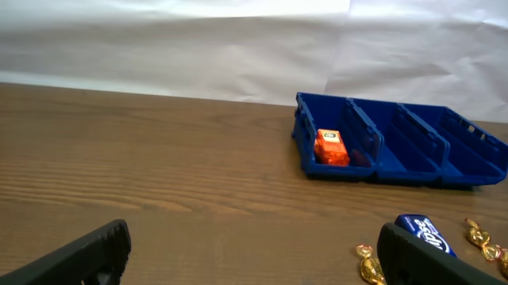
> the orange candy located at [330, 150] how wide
4.7 cm.
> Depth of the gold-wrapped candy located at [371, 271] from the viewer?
26.3 cm.
